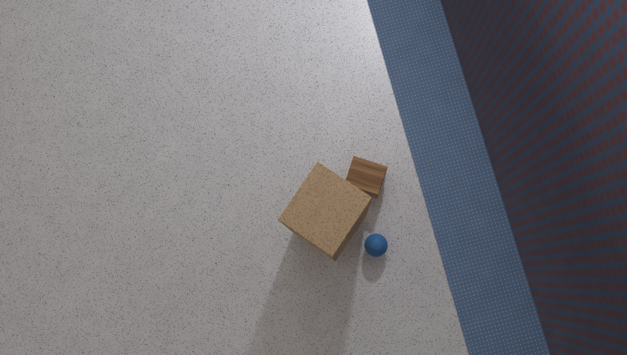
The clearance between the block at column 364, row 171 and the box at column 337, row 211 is 1.8 cm.
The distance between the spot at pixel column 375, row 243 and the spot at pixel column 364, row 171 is 12.4 cm.
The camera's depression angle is 80 deg.
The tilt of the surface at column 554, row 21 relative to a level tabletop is 90 deg.
